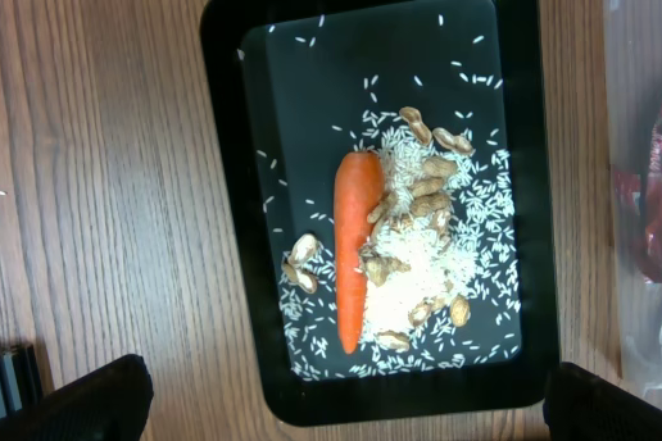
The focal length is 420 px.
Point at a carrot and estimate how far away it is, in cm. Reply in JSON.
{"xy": [361, 177], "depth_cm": 25.4}
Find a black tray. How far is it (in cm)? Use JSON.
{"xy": [499, 385], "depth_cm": 29.0}
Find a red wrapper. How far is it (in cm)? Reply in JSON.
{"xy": [657, 192], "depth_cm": 24.1}
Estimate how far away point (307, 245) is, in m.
0.285
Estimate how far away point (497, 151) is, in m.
0.272
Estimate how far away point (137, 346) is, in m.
0.310
